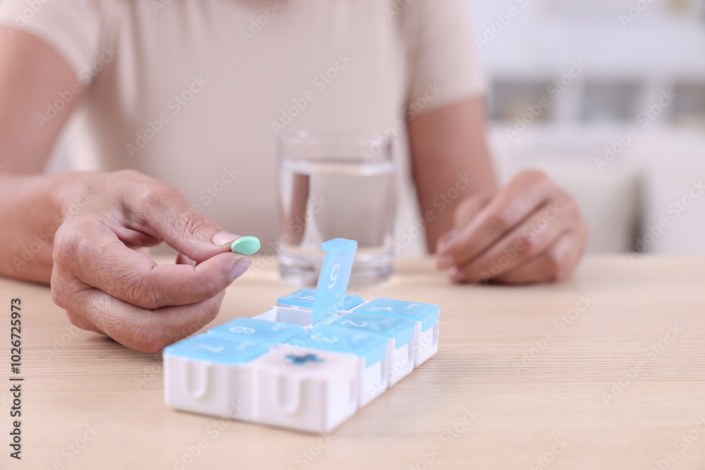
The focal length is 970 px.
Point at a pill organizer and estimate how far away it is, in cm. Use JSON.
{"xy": [302, 354], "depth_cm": 37.8}
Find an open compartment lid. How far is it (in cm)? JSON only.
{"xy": [333, 277], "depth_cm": 42.4}
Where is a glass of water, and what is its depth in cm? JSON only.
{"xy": [336, 202], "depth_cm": 59.7}
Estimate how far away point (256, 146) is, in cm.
79.7
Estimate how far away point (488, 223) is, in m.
0.619
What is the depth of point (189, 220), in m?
0.444
